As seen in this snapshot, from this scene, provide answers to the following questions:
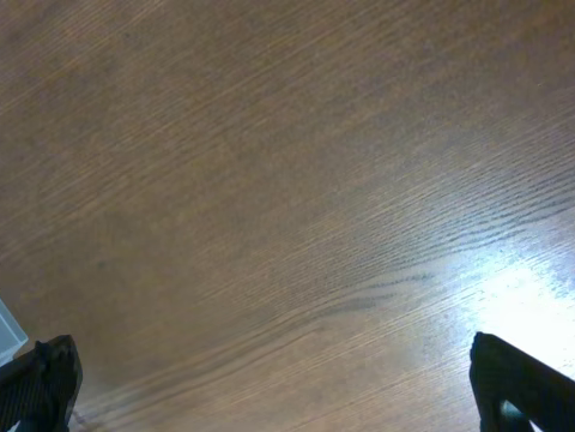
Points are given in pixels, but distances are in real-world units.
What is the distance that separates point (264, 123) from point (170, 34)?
0.304ft

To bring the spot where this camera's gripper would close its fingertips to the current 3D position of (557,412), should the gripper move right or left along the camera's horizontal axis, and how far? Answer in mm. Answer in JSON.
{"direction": "right", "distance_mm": 50}

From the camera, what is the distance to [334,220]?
302 mm

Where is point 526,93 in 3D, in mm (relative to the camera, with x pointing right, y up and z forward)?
(169, 87, 283)

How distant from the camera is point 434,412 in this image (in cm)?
33.6

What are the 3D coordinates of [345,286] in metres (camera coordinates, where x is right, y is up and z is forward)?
(0.046, -0.056, 0.313)

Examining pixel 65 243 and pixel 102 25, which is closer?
pixel 102 25

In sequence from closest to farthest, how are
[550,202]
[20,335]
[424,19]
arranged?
[424,19] → [550,202] → [20,335]

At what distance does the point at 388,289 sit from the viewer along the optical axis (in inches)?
12.33

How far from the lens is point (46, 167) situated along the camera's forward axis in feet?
0.966

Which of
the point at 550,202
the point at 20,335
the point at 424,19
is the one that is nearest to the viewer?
the point at 424,19

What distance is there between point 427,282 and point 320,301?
0.279 ft

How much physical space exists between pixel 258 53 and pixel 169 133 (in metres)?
0.088

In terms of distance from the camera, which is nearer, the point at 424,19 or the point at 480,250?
the point at 424,19

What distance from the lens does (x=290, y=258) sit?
308 millimetres

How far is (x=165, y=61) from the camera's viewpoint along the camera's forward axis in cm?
27.9

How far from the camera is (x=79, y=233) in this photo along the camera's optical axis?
305mm

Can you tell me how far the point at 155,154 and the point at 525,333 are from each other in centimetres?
32.5

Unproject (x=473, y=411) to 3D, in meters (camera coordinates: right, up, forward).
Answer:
(0.157, -0.164, 0.335)

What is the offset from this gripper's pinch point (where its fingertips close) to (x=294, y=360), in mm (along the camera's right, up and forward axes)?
(11, -86, 231)

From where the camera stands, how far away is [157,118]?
0.941ft

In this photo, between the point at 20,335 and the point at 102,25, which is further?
the point at 20,335

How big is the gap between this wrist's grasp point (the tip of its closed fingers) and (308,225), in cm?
21.1

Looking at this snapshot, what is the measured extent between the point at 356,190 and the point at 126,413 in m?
0.279

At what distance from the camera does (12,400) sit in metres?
0.071

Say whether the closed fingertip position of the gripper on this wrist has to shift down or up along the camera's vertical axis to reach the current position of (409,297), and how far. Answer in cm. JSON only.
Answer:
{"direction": "down", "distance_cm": 3.0}

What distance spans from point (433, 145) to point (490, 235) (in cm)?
8.3
